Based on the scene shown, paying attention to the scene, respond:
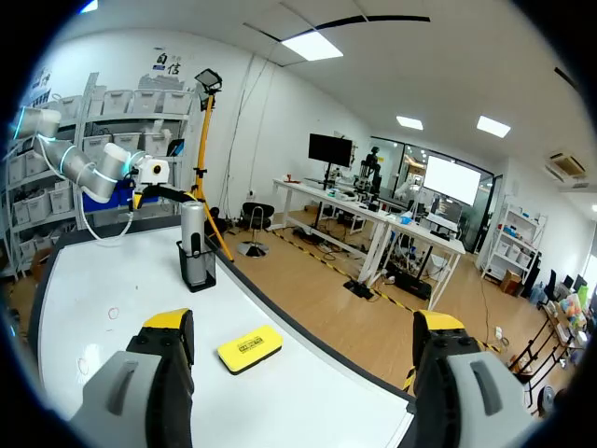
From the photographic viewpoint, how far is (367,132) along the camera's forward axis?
4.99 meters

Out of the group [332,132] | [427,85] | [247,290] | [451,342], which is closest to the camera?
[451,342]

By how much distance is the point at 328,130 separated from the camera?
12.630 feet

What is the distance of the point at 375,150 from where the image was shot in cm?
368.3

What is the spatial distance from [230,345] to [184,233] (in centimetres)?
23.4

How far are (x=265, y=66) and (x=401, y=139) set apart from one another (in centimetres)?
431.1

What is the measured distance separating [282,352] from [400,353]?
4.261 ft

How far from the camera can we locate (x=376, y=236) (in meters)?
1.78

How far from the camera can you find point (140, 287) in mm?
326

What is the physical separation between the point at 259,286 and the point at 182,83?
2189 mm

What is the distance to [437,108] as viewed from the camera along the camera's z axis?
2.46 meters

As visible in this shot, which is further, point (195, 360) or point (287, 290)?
point (287, 290)

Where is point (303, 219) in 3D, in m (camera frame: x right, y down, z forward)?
(0.000, -0.161, 3.599)

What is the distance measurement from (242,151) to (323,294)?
224.3 centimetres

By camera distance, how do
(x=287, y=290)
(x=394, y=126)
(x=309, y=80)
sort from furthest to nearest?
(x=394, y=126), (x=309, y=80), (x=287, y=290)

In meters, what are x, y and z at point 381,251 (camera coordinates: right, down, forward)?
(0.808, 0.236, 1.909)

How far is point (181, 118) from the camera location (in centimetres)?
140.2

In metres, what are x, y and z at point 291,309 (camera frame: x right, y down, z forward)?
(-0.095, 0.633, 1.451)

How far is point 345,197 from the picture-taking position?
6.519ft

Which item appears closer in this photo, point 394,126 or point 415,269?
point 415,269

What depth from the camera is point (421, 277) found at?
2.31 m

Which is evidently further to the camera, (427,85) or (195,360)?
(427,85)

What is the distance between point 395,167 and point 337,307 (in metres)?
4.90
